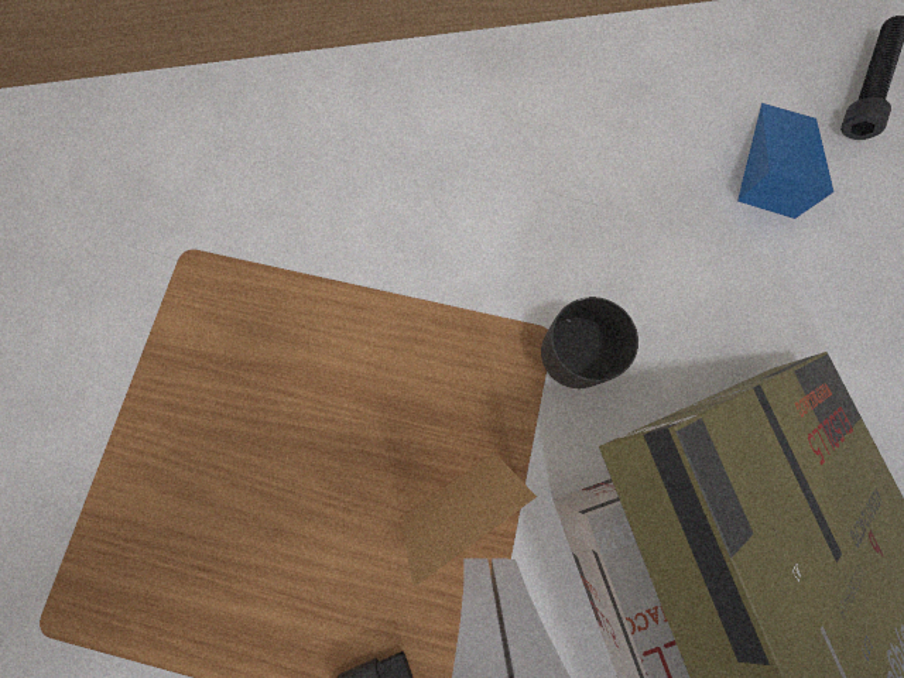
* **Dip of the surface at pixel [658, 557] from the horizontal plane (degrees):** 52 deg
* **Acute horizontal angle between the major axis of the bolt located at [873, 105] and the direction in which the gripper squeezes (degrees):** 65 deg
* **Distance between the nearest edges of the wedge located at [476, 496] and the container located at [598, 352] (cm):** 5.9 cm
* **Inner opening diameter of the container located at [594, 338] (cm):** 4.7 cm
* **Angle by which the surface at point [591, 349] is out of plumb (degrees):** 90 deg
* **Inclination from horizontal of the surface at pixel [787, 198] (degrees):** 90 deg
